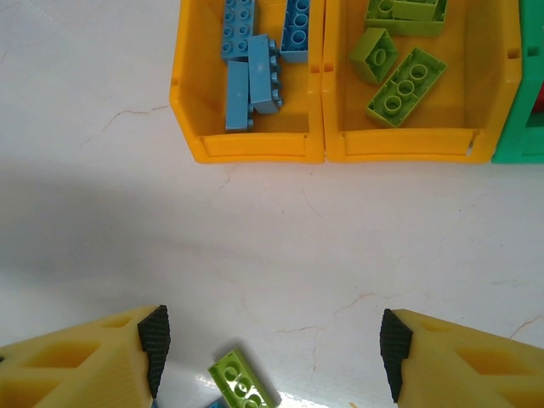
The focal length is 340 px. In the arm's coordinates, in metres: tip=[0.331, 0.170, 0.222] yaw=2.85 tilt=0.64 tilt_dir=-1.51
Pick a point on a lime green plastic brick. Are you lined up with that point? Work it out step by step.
Lime green plastic brick: pixel (399, 97)
Where the gripper would land if it went straight down: (333, 272)
Gap right in the image ≈ 0.059 m
Gap up in the image ≈ 0.145 m
Image right, in the arm's axes = (cos(yaw), sin(yaw)) = (cos(2.85), sin(2.85)) = (-0.958, 0.287)
Image up, in the arm's axes = (-sin(yaw), cos(yaw)) = (-0.287, -0.958)
Move = gap right × image right + gap up × image up = 0.059 × (-0.958, 0.287) + 0.145 × (-0.287, -0.958) = (-0.098, -0.122) m
New position = tip + move = (0.331, 0.170) + (-0.098, -0.122) = (0.233, 0.048) m
Distance to move = √((-0.098)² + (-0.122)²) = 0.156 m
Lined up (within 0.02 m)? 0.156 ≥ 0.02, so no
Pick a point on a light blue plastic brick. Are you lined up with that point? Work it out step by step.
Light blue plastic brick: pixel (265, 84)
Where the gripper would land if it went straight down: (333, 272)
Gap right in the image ≈ -0.053 m
Gap up in the image ≈ 0.164 m
Image right, in the arm's axes = (cos(yaw), sin(yaw)) = (cos(2.85), sin(2.85)) = (-0.958, 0.287)
Image up, in the arm's axes = (-sin(yaw), cos(yaw)) = (-0.287, -0.958)
Move = gap right × image right + gap up × image up = -0.053 × (-0.958, 0.287) + 0.164 × (-0.287, -0.958) = (0.004, -0.172) m
New position = tip + move = (0.331, 0.170) + (0.004, -0.172) = (0.335, -0.002) m
Distance to move = √(0.004² + (-0.172)²) = 0.172 m
Lined up (within 0.02 m)? 0.172 ≥ 0.02, so no
